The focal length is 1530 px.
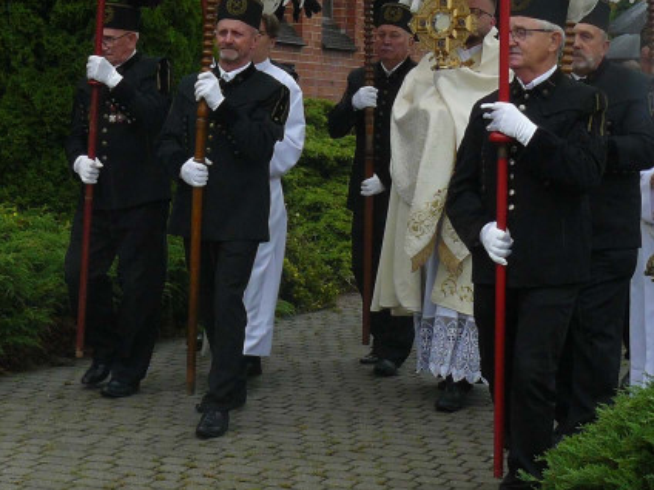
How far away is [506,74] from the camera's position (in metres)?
5.72

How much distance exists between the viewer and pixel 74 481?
626cm

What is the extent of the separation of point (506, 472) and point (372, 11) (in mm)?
4279

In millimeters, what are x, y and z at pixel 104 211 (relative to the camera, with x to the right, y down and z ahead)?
(-1202, -179, 8223)

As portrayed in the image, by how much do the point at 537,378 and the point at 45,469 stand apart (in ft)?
7.02

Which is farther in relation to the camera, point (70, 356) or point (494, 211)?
point (70, 356)

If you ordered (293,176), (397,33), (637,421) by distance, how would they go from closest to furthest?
1. (637,421)
2. (397,33)
3. (293,176)

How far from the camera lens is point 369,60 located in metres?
9.51

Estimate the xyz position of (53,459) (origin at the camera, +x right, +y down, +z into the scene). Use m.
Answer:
(-1.18, 0.93, 6.63)

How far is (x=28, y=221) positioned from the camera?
32.1ft

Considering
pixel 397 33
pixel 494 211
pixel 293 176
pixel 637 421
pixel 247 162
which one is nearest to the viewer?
pixel 637 421

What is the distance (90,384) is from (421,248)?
194cm

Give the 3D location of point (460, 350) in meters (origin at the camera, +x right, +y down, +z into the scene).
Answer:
(0.70, 0.56, 8.21)

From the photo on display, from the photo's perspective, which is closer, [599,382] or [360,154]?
[599,382]

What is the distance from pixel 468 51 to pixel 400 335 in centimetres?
183

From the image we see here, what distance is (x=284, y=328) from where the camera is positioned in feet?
36.1

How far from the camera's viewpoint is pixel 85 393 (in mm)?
8179

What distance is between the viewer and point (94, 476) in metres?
6.35

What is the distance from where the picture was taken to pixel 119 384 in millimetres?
8114

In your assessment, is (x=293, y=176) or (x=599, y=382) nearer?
(x=599, y=382)

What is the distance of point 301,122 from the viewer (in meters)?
8.58

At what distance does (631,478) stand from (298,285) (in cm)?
730

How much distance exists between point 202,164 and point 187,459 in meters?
1.66
